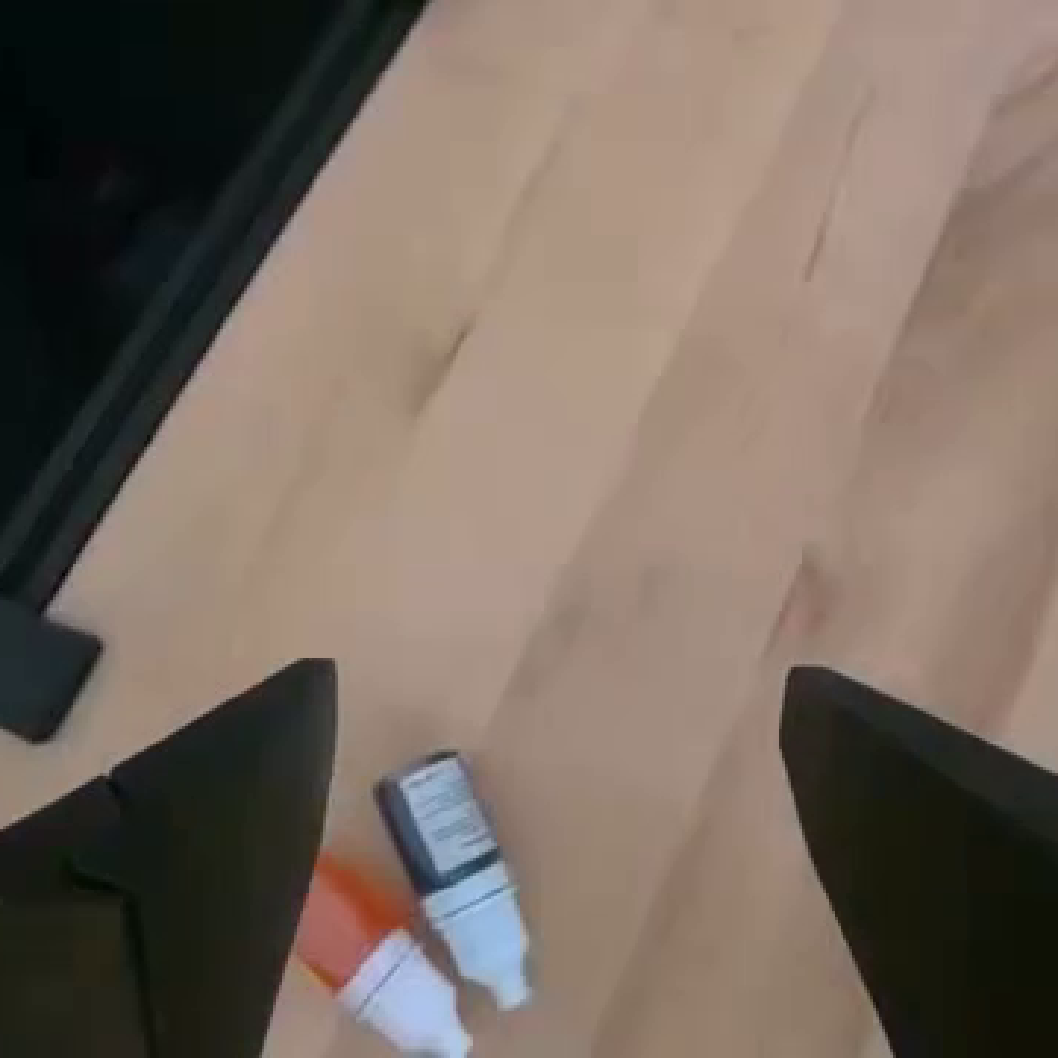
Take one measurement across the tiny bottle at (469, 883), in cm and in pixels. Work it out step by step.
Physical size ≈ 1.7 cm
Endpoints: (422, 903), (506, 868)
Apparent size = sqrt((506 - 422)^2 + (903 - 868)^2) = 91 px
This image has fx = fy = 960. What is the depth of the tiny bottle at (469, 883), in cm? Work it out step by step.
Distance = focal length * physical size / apparent size = 960 * 1.7 / 91 = 17.9 cm
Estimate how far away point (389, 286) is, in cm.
23.7
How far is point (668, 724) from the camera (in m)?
0.20
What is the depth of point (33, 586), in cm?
22.1
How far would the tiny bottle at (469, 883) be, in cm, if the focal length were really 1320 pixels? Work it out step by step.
Distance = focal length * physical size / apparent size = 1320 * 1.7 / 91 = 24.7 cm
